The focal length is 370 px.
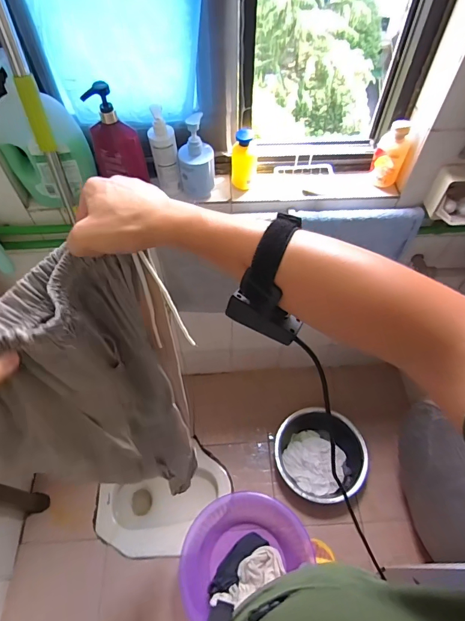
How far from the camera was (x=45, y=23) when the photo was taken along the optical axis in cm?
66.7

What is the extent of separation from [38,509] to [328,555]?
3.368ft

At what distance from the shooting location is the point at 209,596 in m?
1.187

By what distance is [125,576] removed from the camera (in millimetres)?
1264

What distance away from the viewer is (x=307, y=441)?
1.423 m

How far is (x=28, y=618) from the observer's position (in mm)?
1185

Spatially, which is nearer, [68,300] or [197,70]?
[68,300]

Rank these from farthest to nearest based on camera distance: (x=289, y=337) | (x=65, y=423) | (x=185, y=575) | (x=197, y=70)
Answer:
(x=185, y=575) > (x=197, y=70) > (x=65, y=423) > (x=289, y=337)

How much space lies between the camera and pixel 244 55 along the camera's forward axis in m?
0.709

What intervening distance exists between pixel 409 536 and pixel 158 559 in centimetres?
87.2

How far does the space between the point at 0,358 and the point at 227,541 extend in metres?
1.282

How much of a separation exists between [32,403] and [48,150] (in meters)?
0.533

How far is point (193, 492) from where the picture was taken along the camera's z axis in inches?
58.27

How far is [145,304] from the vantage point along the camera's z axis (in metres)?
0.437

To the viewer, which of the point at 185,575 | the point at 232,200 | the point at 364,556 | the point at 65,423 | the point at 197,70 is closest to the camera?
the point at 65,423

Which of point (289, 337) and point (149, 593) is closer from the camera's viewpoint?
point (289, 337)

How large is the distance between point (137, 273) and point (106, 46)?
1.874 ft

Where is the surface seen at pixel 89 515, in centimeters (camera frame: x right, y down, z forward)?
(-51.5, 73.9, 134.6)

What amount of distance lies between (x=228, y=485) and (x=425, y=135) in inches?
51.05

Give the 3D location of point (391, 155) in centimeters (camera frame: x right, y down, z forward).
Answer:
(35.2, -34.3, 82.7)

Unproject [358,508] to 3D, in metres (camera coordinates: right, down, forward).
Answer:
(0.464, 0.724, 1.368)

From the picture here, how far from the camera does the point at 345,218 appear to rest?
887mm

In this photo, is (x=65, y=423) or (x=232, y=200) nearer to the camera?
(x=65, y=423)
